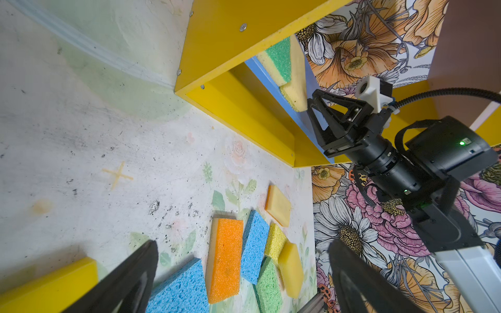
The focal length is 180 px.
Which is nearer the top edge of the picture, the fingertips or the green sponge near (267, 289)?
The fingertips

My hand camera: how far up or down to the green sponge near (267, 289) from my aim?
Down: 35.2 cm

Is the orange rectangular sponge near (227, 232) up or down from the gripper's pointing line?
Down

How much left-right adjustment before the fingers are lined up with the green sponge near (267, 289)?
Right: 5.4 cm

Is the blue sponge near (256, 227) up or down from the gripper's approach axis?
Down

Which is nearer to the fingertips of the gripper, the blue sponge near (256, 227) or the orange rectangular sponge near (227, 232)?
The orange rectangular sponge

